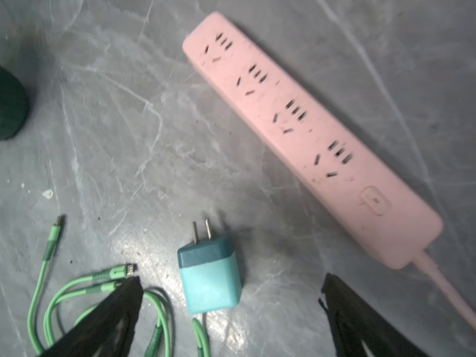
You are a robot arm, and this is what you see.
To slide the teal adapter away from the pink power strip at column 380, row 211, which way do I push it, right or left, from the camera's view?
Left.
In Hebrew reading order, which of the teal adapter or the pink power strip would be read last?
The teal adapter.
